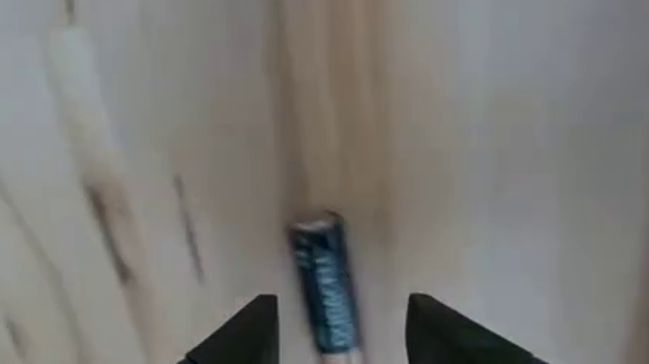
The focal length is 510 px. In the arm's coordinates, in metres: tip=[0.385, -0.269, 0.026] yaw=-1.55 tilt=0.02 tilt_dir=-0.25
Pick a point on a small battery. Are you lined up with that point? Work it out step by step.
Small battery: pixel (318, 237)
Spot straight below the gripper: (337, 293)
Error right in the picture ≈ -0.005 m
Error up in the picture ≈ 0.014 m
Picture right, in the arm's axes = (cos(yaw), sin(yaw)) = (cos(-1.55), sin(-1.55)) = (0.021, -1.000)
Picture up, in the arm's axes = (-sin(yaw), cos(yaw)) = (1.000, 0.021)
Move = error right · picture right + error up · picture up = -0.005 · (0.021, -1.000) + 0.014 · (1.000, 0.021) = (0.014, 0.005) m
New position = tip + move = (0.385, -0.269) + (0.014, 0.005) = (0.399, -0.264) m
Length of the move = √(0.014² + 0.005²) = 0.015 m
Lined up (within 0.02 m)? 0.015 < 0.02, so yes
